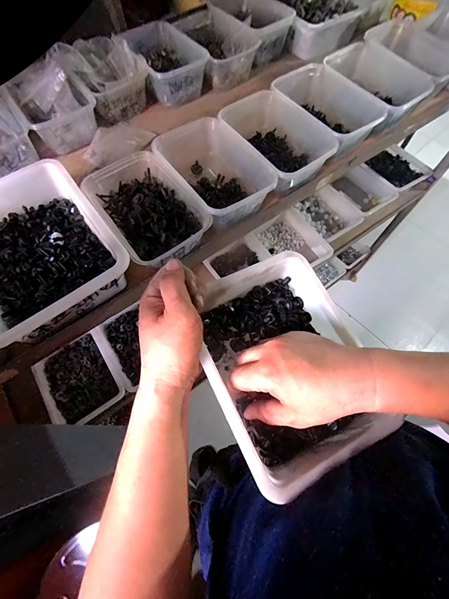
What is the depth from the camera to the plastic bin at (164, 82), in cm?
53.9
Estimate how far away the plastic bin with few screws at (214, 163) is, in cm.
41.7
